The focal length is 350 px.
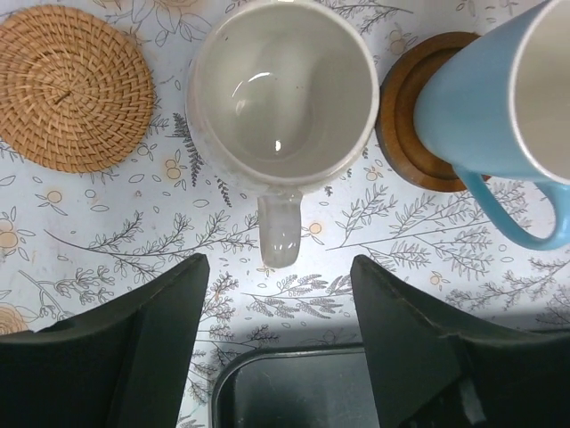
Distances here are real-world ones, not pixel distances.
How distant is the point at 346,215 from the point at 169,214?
4.91 inches

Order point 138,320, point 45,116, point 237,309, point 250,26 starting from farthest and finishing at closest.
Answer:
point 237,309 → point 45,116 → point 250,26 → point 138,320

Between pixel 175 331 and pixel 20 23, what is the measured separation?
213 mm

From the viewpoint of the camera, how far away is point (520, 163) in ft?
0.496

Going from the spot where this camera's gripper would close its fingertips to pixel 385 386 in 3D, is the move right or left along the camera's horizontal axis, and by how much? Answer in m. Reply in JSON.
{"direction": "right", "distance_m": 0.033}

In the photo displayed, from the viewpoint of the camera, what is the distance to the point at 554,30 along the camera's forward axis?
0.163 m

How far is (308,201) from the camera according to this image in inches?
9.79

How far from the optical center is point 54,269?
0.760 feet

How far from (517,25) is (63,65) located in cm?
24.1

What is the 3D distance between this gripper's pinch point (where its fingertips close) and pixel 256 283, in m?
0.110

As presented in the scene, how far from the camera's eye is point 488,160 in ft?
0.565

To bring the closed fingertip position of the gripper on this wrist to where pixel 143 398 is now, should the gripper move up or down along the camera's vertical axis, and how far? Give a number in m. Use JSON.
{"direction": "down", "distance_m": 0.026}

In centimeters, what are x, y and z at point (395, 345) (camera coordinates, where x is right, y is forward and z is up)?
(2.9, 9.3, -3.4)

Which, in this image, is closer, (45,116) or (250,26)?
(250,26)

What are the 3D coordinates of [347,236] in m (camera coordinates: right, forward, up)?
(0.045, 0.257, -0.013)

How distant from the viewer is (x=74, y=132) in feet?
0.703

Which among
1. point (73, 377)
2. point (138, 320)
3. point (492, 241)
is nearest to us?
point (73, 377)

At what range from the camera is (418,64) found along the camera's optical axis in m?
0.234

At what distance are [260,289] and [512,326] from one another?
0.218 m

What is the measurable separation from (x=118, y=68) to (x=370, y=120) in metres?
0.162

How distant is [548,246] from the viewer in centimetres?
17.1

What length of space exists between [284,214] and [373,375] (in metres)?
0.077

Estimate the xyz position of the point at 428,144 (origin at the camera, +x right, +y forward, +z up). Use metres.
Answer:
(0.095, 0.230, 0.050)

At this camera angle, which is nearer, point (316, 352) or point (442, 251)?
point (316, 352)

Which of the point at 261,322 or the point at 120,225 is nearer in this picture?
the point at 120,225

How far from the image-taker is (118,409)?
0.239 feet

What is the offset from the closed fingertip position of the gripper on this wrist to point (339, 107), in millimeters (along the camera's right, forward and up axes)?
(30, 24, 74)
